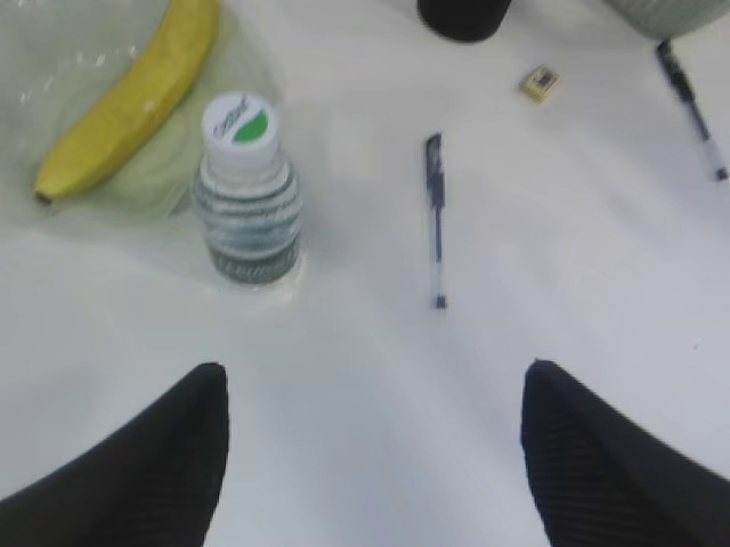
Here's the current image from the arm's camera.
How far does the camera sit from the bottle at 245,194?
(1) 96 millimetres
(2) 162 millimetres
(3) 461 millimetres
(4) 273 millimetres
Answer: 4
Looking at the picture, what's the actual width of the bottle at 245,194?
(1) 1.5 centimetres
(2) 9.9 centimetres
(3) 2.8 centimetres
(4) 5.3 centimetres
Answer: 4
